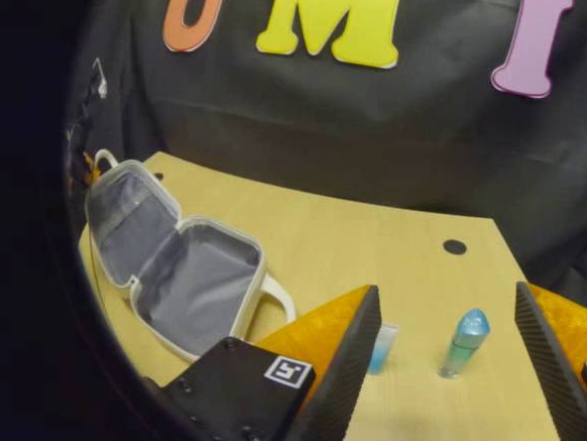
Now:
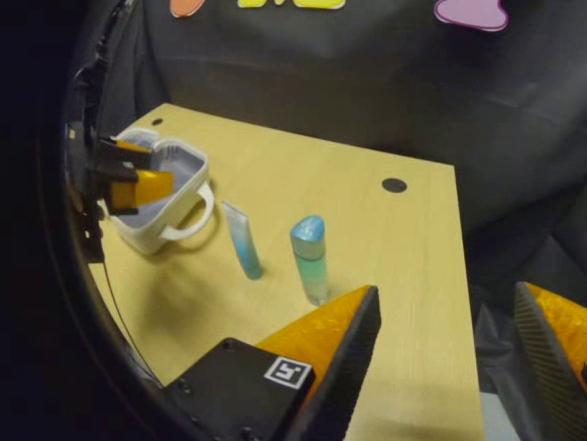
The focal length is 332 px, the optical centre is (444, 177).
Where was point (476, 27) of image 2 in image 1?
[525, 95]
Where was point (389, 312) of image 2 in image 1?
[517, 369]
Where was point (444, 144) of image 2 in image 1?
[484, 200]
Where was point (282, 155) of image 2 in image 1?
[334, 224]
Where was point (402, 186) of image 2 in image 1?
[462, 247]
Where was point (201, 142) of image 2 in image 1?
[229, 210]
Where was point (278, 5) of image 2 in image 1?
[313, 55]
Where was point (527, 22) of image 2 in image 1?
[563, 85]
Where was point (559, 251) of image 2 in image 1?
[581, 279]
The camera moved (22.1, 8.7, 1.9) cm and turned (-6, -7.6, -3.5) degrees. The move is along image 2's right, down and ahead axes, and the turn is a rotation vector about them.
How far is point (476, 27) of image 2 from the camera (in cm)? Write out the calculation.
In image 1: (525, 95)
Lens distortion: too large to triangulate
Depth by eye ≈ 66.1 cm
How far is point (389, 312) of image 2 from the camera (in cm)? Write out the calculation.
In image 1: (517, 369)
Lens distortion: too large to triangulate
Depth by eye ≈ 41.1 cm
